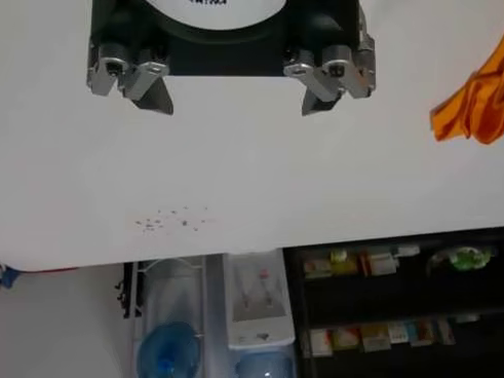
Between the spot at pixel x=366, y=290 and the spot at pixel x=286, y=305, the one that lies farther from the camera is the spot at pixel x=366, y=290.
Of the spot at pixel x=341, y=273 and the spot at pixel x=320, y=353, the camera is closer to the spot at pixel x=320, y=353.
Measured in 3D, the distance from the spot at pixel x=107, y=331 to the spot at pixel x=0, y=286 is 0.68 m.
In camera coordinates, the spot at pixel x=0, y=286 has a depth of 1.89 m.
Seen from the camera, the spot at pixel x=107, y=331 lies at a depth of 1.81 m.
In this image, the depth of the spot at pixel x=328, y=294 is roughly 1.94 m.
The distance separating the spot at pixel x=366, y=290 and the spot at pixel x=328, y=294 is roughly 0.23 m.
